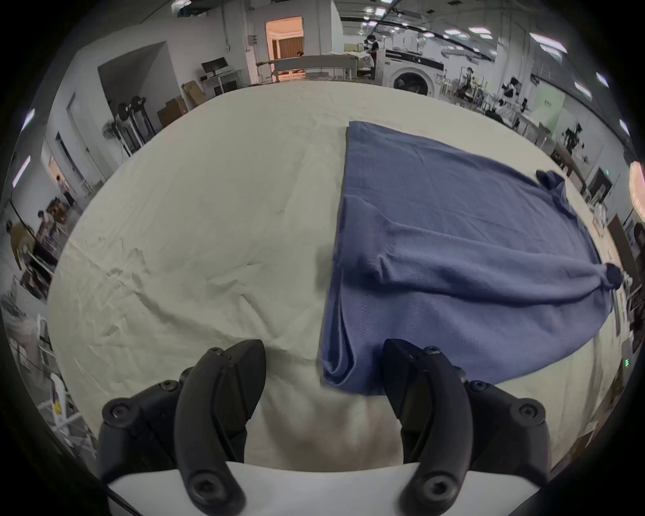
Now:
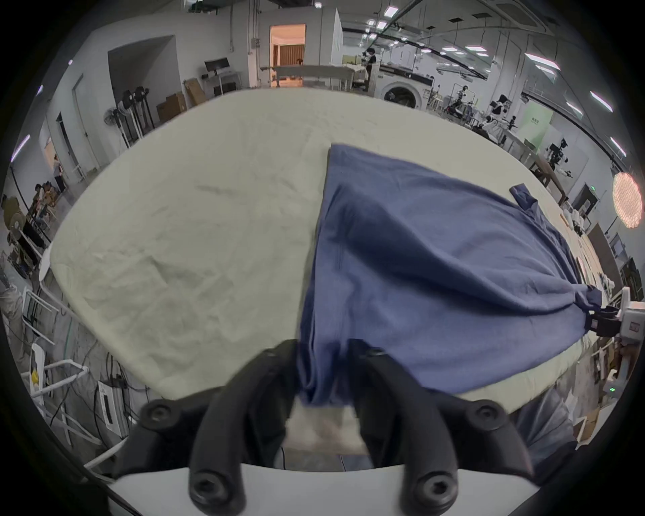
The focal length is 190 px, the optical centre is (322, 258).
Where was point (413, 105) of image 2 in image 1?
[425, 91]
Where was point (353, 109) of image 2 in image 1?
[363, 99]
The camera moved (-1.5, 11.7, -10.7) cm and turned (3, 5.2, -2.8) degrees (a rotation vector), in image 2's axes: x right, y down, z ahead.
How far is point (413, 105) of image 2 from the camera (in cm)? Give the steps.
In image 1: (425, 91)
Lens distortion: too large to triangulate
Estimated depth: about 146.6 cm
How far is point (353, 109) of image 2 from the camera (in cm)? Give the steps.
In image 1: (363, 99)
Lens distortion: too large to triangulate
Estimated depth: about 46.7 cm
